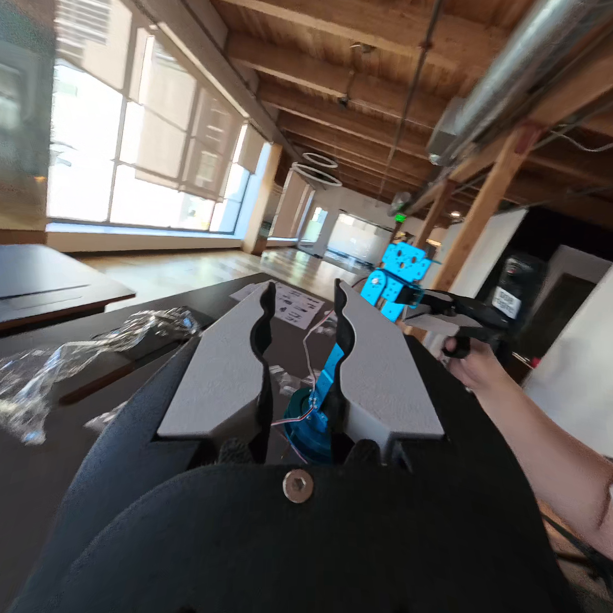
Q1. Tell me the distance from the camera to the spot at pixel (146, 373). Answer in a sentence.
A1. In this image, the depth of the spot at pixel (146, 373) is roughly 0.43 m.

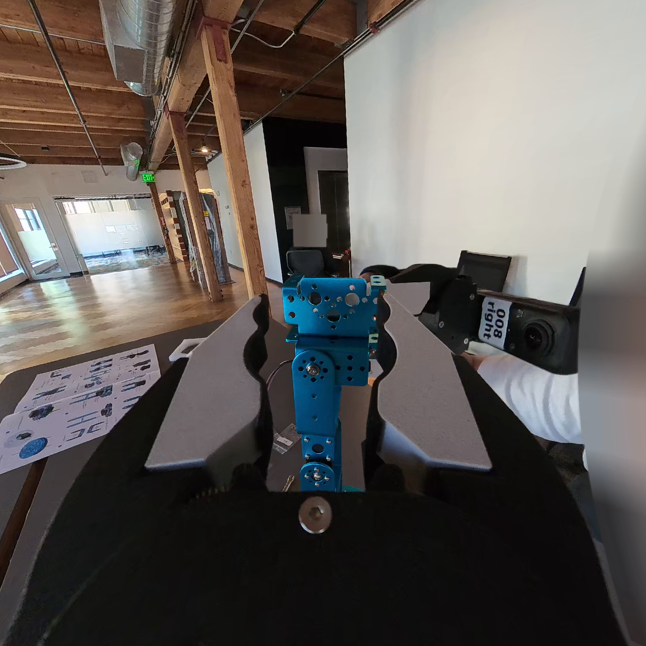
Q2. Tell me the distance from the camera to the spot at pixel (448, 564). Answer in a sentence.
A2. In this image, the depth of the spot at pixel (448, 564) is roughly 0.04 m.

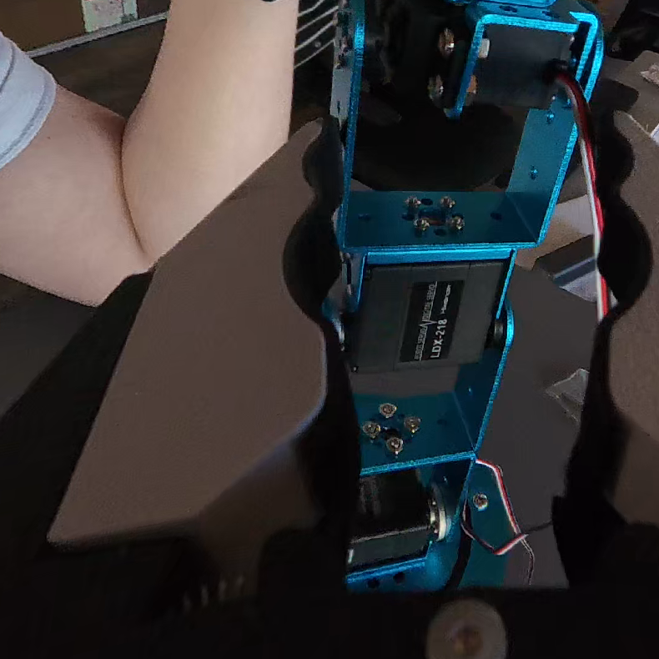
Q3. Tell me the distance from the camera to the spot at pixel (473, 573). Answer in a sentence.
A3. In this image, the depth of the spot at pixel (473, 573) is roughly 0.29 m.

